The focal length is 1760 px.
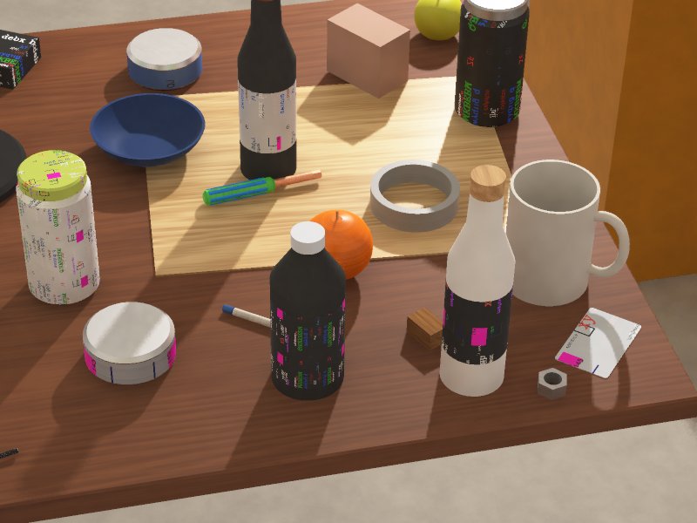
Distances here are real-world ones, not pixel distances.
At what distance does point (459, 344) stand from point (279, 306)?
0.550 ft

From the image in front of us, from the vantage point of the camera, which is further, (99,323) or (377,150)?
(377,150)

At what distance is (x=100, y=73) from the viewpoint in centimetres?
201.5

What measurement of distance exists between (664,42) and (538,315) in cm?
115.3

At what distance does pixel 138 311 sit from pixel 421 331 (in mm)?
267

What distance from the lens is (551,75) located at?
3114 mm

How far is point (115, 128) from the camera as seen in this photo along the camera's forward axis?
75.16 inches

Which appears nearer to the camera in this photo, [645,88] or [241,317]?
[241,317]

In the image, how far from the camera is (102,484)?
1.523m

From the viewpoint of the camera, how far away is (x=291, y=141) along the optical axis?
6.023 feet

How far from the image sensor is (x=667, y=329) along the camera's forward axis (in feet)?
9.740

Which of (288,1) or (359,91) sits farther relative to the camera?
(288,1)

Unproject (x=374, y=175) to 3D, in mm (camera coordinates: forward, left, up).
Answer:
(1829, -27, 89)

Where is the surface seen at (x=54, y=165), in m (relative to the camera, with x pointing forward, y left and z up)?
(1.640, 0.274, 0.090)

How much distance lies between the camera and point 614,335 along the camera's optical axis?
1.682m

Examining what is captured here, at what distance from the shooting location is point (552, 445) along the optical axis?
9.035 ft

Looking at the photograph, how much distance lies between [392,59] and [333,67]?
0.081 m
